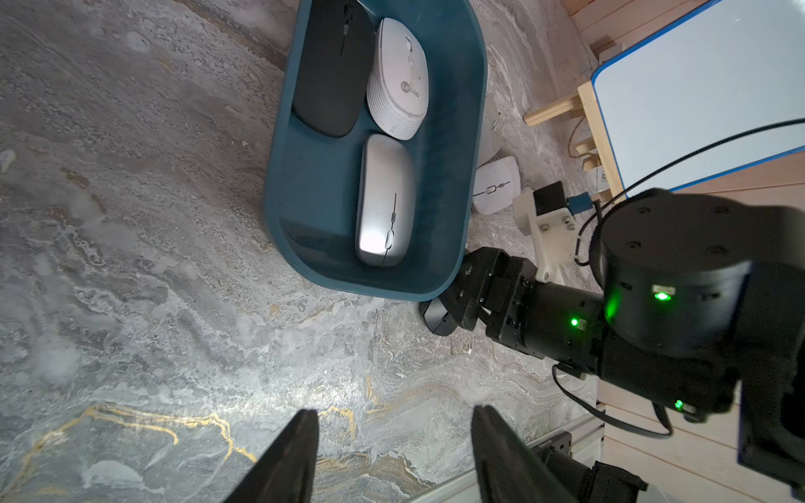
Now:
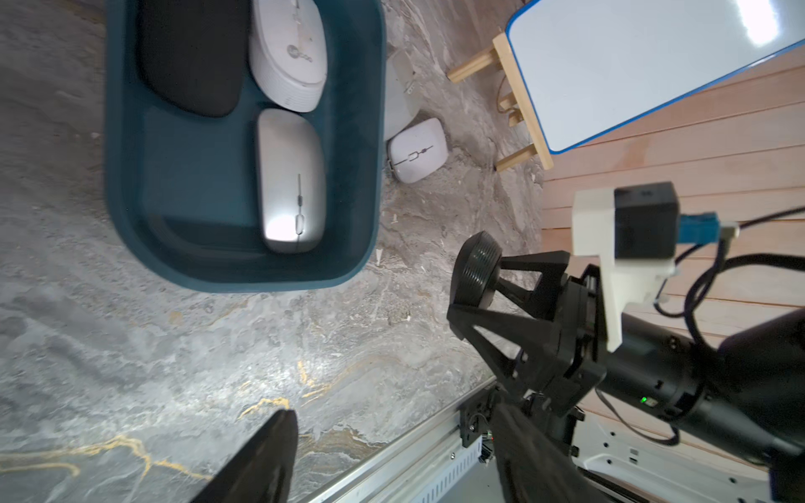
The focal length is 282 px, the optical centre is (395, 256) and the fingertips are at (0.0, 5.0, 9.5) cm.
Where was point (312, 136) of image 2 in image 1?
[407, 162]
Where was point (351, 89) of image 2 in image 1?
[443, 124]
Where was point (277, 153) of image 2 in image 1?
[379, 173]
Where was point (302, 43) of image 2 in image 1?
[413, 81]
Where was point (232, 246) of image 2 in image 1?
[327, 253]
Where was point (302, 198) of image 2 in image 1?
[395, 215]
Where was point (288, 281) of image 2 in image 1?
[379, 288]
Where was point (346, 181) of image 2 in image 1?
[431, 205]
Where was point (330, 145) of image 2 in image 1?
[420, 172]
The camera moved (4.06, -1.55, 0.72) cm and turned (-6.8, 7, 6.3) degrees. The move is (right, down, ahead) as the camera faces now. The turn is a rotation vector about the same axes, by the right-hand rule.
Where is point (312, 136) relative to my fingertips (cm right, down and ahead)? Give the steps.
Same point in image 1: (407, 162)
Lens distortion: small
Corrected for the turn = (407, 162) rotated by (6.8, -7, -6.3) degrees = (359, 124)
Parallax in x = 359 - 312 = 47 px
Pixels from centre = 359 - 395 = -36 px
Depth = (focal length · move right - pixels from centre · move ahead) / parallax = (282 · 4.06 - (-36) · 0.72) / 47 = (1144.92 - (-25.92)) / 47 = 1170.84 / 47 = 24.9 cm
Right of the camera ≈ -7.3 cm
Down from the camera ≈ -9.9 cm
Offset = (right, down, depth) - fingertips = (-7.3, -9.9, 24.9) - (0.0, 5.0, 9.5) = (-7.3, -14.9, 15.4) cm
Would closing now pinch that exact spot? no
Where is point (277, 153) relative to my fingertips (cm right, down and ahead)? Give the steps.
Same point in image 1: (379, 173)
Lens distortion: small
Corrected for the turn = (379, 173) rotated by (6.8, -7, -6.3) degrees = (331, 138)
Parallax in x = 331 - 277 = 54 px
Pixels from centre = 331 - 395 = -64 px
Depth = (focal length · move right - pixels from centre · move ahead) / parallax = (282 · 4.06 - (-64) · 0.72) / 54 = (1144.92 - (-46.08)) / 54 = 1191 / 54 = 22.1 cm
Right of the camera ≈ -9.2 cm
Down from the camera ≈ -7.6 cm
Offset = (right, down, depth) - fingertips = (-9.2, -7.6, 22.1) - (0.0, 5.0, 9.5) = (-9.2, -12.6, 12.6) cm
Would closing now pinch that exact spot? no
